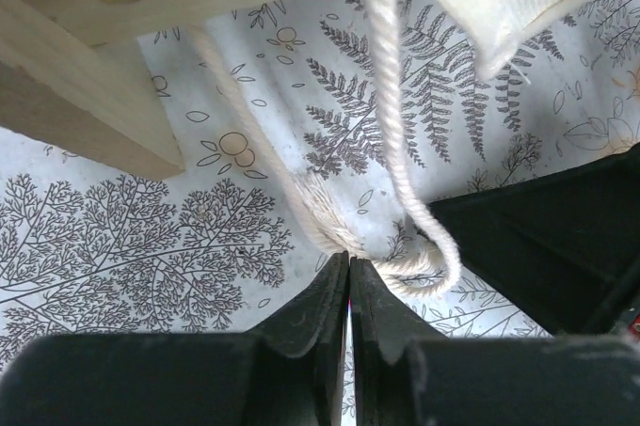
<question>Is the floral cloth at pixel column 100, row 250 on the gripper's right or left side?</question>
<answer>Left</answer>
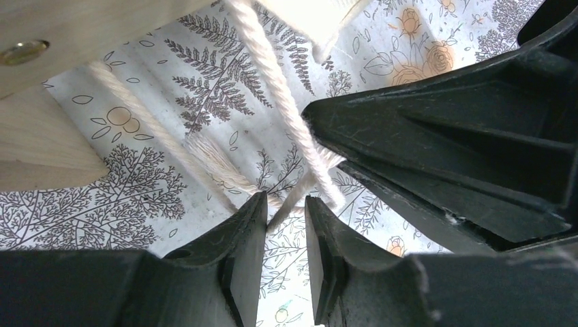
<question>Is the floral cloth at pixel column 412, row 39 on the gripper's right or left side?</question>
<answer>Right</answer>
